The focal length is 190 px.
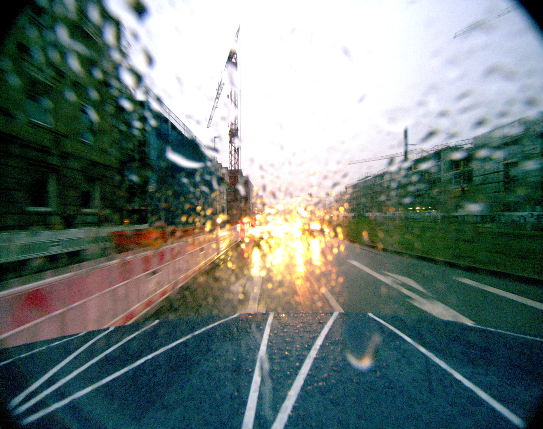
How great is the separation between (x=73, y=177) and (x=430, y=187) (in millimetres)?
79478

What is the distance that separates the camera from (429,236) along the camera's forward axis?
1486 centimetres

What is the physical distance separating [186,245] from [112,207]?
846 centimetres

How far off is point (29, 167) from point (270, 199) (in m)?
10.2

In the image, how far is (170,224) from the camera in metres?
17.5

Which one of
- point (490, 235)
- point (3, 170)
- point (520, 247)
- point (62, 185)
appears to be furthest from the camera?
point (490, 235)

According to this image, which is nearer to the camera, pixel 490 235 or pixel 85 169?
pixel 85 169

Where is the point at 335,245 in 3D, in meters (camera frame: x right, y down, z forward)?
(3.35, 1.54, 10.21)

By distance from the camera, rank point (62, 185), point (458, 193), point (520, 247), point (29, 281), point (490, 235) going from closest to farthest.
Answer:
point (29, 281), point (62, 185), point (520, 247), point (490, 235), point (458, 193)

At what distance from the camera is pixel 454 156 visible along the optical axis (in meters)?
49.2

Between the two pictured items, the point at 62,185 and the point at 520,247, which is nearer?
the point at 62,185

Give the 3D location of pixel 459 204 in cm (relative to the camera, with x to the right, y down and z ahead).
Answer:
(4562, -287, 4656)

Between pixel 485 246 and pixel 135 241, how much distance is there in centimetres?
1491

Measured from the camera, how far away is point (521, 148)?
116 feet

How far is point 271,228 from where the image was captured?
12.0 metres

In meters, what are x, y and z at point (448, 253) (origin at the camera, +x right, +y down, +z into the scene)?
(6.84, 1.46, 7.42)

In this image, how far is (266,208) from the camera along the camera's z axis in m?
11.3

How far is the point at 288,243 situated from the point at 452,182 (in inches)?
2505

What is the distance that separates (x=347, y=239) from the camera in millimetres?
11593

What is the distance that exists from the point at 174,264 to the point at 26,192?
8504 mm

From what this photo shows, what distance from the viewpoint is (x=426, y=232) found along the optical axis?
18.1 m

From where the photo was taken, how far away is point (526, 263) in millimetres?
5725

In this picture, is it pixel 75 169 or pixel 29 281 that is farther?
pixel 75 169
